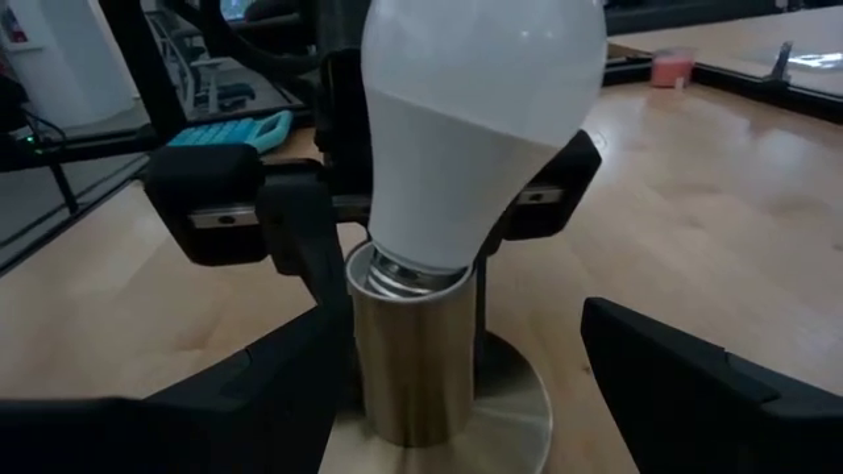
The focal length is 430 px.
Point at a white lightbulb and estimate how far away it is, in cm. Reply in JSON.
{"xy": [484, 66], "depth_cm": 8.7}
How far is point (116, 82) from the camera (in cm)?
433.2
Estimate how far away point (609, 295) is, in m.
0.225
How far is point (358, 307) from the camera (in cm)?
12.9
